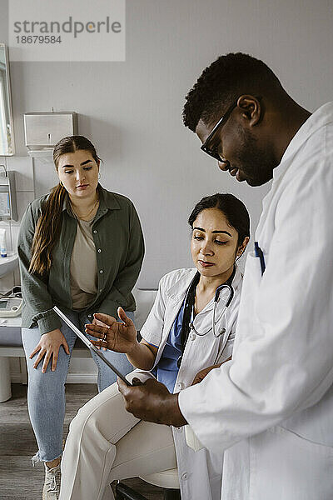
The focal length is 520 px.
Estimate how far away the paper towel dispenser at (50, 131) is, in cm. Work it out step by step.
Edge pixels: (24, 130), (78, 130)
Actual size ≈ 27.6 cm
Apparent size = 78 − 24 = 54 px
Distance from the camera = focal length × actual size ÷ apparent size = 520 × 27.6 ÷ 54 = 265.8 cm
